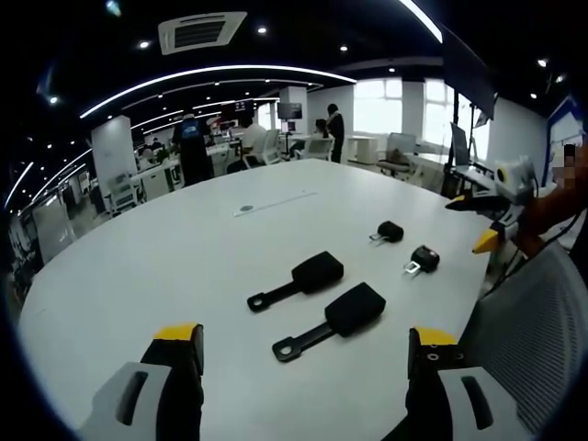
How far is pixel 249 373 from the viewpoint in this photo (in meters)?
0.183

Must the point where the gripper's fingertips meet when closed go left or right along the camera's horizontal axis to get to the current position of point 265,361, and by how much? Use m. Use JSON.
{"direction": "left", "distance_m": 0.048}

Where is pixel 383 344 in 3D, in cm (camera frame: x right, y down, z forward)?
(10.4, 14.1, 20.7)

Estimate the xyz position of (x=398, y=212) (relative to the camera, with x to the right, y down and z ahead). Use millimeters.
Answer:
(290, -72, 538)

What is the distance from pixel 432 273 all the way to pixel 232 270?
0.383 meters

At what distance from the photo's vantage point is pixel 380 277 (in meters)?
0.315

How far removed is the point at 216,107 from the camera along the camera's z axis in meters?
4.741

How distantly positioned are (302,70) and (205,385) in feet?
18.534

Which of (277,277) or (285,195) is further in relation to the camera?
(285,195)

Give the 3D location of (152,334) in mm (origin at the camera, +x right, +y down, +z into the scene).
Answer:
(-235, 155, 207)

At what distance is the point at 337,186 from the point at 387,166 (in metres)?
2.129

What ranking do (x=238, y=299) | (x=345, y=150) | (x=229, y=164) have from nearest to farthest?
1. (x=238, y=299)
2. (x=229, y=164)
3. (x=345, y=150)

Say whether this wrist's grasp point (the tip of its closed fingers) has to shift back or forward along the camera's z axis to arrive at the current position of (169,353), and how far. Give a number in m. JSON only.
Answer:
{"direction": "back", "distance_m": 0.054}

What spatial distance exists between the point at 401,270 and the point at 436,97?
4760 millimetres

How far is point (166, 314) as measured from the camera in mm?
246

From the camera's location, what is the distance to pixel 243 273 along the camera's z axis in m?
0.341

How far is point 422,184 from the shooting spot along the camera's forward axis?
6.441ft

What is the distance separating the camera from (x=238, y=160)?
3.079 metres

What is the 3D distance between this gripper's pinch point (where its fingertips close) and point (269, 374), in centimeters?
13.0

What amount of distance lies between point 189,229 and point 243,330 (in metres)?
0.388

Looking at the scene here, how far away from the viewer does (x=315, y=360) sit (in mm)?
199

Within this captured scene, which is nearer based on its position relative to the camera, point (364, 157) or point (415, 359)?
point (415, 359)

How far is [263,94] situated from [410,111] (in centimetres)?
475.8

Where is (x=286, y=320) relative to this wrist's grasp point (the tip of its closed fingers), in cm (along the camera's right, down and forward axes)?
(-2.7, 5.9, 13.9)

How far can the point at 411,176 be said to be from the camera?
82.58 inches

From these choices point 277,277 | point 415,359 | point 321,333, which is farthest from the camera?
point 277,277

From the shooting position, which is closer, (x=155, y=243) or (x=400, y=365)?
(x=400, y=365)
